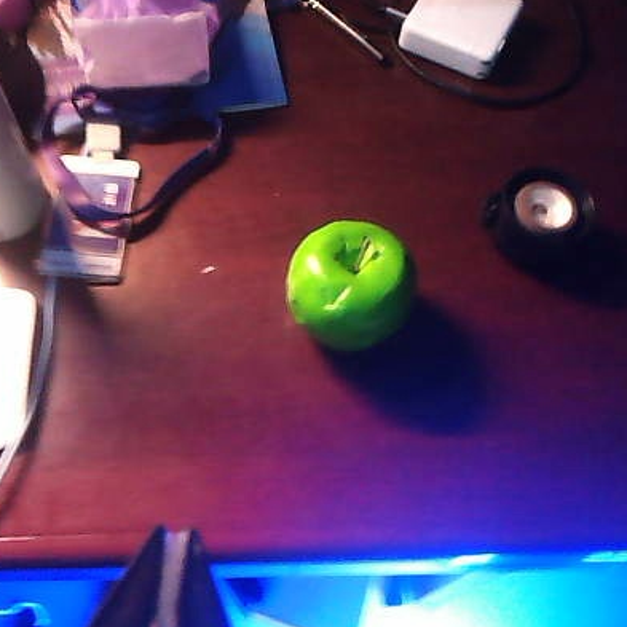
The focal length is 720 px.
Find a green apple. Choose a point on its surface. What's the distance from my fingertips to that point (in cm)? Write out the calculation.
Where the fingertips would meet: pixel (174, 541), depth ≈ 9.5 cm
Green apple: pixel (350, 284), depth ≈ 43.0 cm
Forward = object depth − fingertip depth = 43.0 − 9.5 = 33.5 cm
Right of the fingertips ≈ 7.2 cm
Down from the fingertips ≈ -1.8 cm
Total distance = √(forward² + right² + down²) = √(33.5² + 7.2² + (-1.8)²) = 34.3 cm
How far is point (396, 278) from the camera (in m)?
0.43
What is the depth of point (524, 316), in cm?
49.3
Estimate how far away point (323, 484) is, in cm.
43.9
